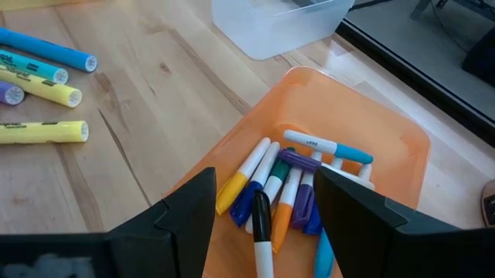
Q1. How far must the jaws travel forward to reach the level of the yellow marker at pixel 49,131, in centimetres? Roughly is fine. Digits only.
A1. 10

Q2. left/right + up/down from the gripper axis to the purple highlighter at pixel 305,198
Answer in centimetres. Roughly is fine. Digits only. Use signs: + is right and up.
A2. [4, -6]

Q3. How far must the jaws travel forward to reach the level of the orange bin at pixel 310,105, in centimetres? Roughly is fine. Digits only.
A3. 15

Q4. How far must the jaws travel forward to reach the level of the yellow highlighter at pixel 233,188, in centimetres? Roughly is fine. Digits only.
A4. 8

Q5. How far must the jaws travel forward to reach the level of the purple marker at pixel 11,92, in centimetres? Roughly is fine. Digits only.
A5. 13

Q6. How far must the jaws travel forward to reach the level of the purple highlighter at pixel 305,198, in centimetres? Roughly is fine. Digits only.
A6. 8

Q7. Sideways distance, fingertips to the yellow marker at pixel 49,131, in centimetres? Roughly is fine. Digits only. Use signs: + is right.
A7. -18

